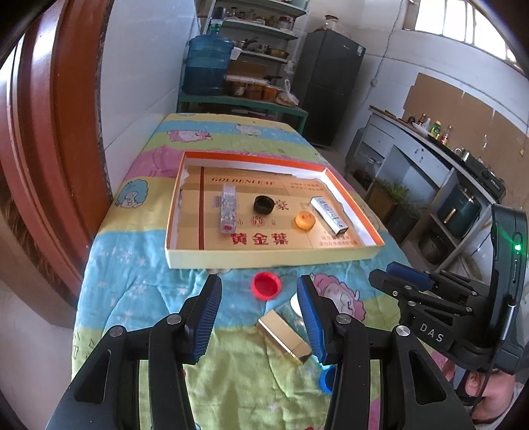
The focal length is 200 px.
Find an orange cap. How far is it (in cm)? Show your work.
Pixel: (304, 219)
Endpoints: (295, 216), (314, 225)
Span in pixels = √((314 - 295)² + (225 - 216)²) = 21 px
Real span ≈ 3.0 cm
Distance from the camera = focal length × real span / span in pixels = 200 × 3.0 / 21 = 28.6 cm
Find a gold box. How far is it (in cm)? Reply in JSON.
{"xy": [284, 335], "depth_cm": 16.7}
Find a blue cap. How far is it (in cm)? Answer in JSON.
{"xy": [325, 380], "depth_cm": 14.2}
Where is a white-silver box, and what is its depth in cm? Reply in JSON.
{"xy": [329, 213], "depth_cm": 32.5}
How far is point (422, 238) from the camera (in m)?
1.081
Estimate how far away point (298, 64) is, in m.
1.777
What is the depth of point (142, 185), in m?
0.293
